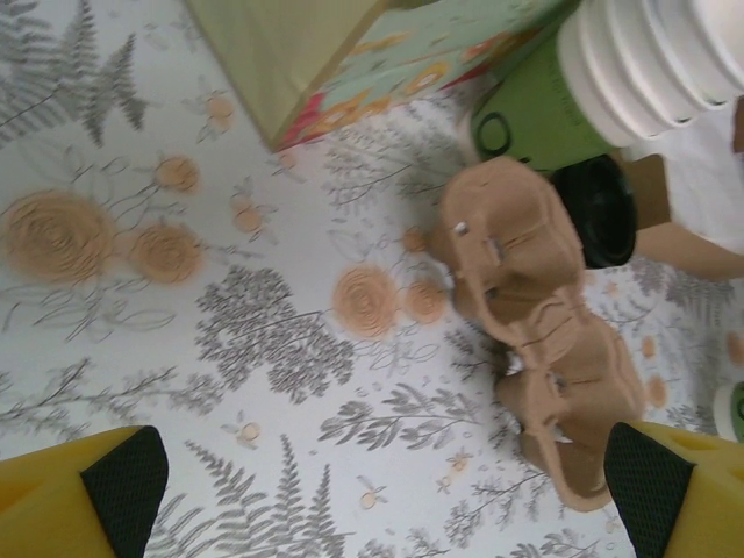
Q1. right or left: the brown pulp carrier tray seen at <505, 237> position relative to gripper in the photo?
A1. right

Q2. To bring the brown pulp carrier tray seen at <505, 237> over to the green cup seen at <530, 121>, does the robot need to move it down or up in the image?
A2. up

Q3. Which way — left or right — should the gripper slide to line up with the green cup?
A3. right

